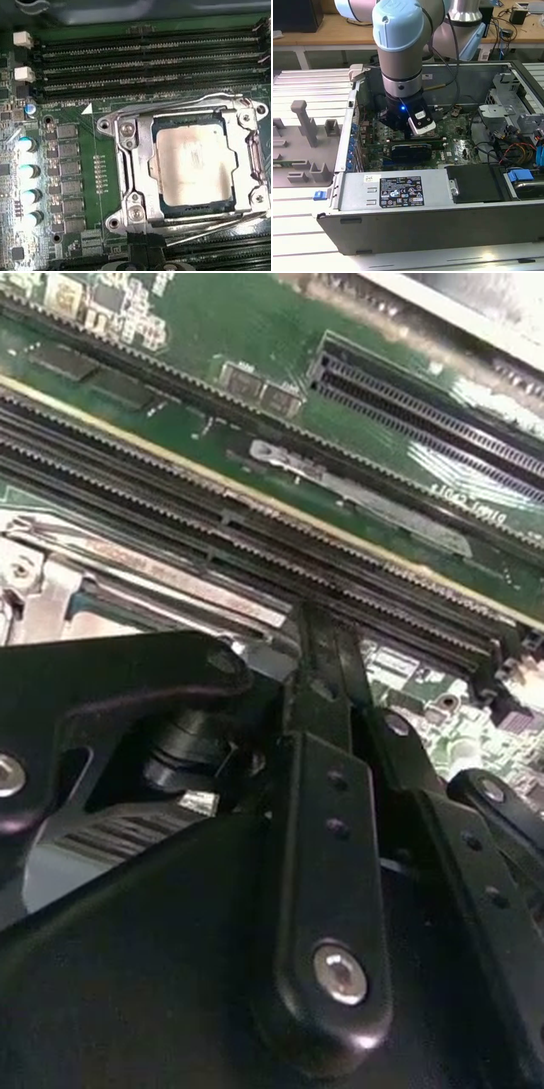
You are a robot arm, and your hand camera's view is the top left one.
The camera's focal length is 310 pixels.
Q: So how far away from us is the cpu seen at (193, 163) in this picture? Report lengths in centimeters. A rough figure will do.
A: approx. 18 centimeters
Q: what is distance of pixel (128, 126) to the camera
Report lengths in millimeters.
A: approx. 180 millimeters
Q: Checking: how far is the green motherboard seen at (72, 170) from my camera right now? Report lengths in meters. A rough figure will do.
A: approx. 0.17 meters
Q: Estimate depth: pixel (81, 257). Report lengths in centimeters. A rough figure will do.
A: approx. 17 centimeters
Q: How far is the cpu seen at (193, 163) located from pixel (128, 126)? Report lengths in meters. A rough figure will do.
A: approx. 0.04 meters
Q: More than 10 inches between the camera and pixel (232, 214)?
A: no
